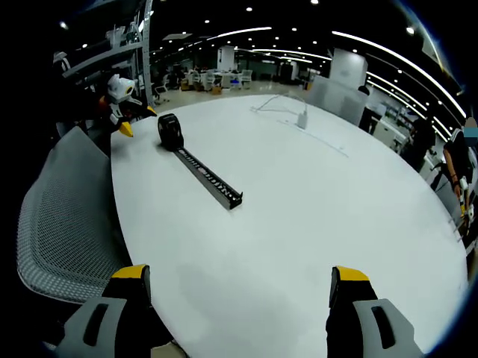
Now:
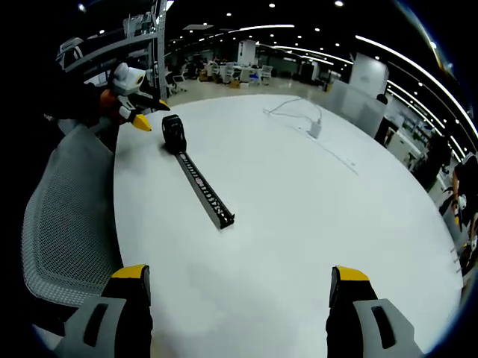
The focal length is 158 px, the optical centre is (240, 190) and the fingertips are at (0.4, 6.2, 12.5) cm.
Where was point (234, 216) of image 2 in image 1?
[242, 195]
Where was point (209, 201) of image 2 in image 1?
[215, 186]
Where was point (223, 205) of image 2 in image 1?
[230, 187]
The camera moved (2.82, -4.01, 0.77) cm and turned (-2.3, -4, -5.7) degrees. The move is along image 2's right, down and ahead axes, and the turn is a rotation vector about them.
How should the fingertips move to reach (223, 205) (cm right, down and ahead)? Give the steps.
In image 1: (230, 187)
Lens distortion: small
With the camera's turn undone = (230, 187) rotated by (2.3, 4, 5.7) degrees = (242, 180)
Shift in y = 180 - 205 = -25 px
Pixels from centre = 180 - 190 = -10 px
Depth = (focal length * move down - pixels from centre * move ahead) / shift = (158 * (-4.01) - (-10) * 0.77) / (-25) = (-633.58 - (-7.7)) / (-25) = -625.88 / (-25) = 25.0 cm
Right of the camera = (x - centre x) * depth / focal length = (223 - 240) * 25.0 / 158 = -2.7 cm
Down from the camera = (y - centre y) * depth / focal length = (205 - 190) * 25.0 / 158 = 2.4 cm
Offset = (right, down, depth) - fingertips = (-2.7, 2.4, 25.0) - (0.4, 6.2, 12.5) = (-3.1, -3.8, 12.5) cm
Between the fingers? no
